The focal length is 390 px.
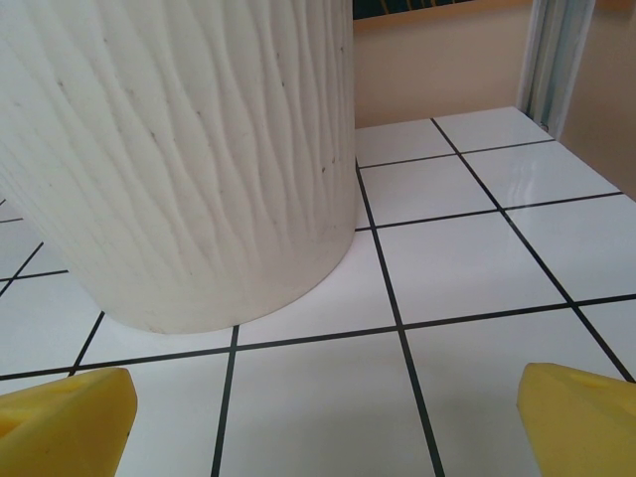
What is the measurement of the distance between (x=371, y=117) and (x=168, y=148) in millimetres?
357

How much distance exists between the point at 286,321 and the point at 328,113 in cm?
12.6

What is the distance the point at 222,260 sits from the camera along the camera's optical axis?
212mm

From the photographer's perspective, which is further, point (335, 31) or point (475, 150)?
point (475, 150)

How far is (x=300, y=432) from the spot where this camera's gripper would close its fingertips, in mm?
111

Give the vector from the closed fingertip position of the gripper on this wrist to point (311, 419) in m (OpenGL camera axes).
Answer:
(-0.005, -0.053, -0.099)

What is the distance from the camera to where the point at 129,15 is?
133 mm

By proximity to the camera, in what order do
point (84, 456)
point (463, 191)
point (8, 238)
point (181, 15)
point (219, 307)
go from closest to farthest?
point (84, 456), point (181, 15), point (219, 307), point (463, 191), point (8, 238)

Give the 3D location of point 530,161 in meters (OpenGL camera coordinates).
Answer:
(0.193, 0.074, -0.354)

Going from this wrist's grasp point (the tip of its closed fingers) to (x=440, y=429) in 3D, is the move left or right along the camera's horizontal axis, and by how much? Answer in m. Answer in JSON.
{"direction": "right", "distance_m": 0.055}

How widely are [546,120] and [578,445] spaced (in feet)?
1.534

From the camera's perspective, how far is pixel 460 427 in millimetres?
179

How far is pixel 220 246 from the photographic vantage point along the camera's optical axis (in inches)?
8.11

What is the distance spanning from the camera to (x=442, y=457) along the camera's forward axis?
6.72 inches

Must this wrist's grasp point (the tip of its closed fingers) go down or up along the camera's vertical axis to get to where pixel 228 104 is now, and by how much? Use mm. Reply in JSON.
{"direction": "up", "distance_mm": 93}

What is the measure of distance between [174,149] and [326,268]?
13.2 cm

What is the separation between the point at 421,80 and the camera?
1.495ft

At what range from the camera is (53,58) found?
136 mm

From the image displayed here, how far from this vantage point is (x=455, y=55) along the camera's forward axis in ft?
1.445

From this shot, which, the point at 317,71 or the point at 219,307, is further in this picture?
the point at 219,307

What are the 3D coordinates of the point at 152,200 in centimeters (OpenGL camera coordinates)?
(-7.6, 1.9, -18.0)

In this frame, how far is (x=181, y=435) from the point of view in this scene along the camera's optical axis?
7.67 inches

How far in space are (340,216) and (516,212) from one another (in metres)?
0.142

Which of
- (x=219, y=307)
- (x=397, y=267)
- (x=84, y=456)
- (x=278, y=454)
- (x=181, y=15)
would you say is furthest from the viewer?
(x=397, y=267)

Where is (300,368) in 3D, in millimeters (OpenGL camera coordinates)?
(-9, -69, -216)

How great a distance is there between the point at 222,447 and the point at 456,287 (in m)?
0.162
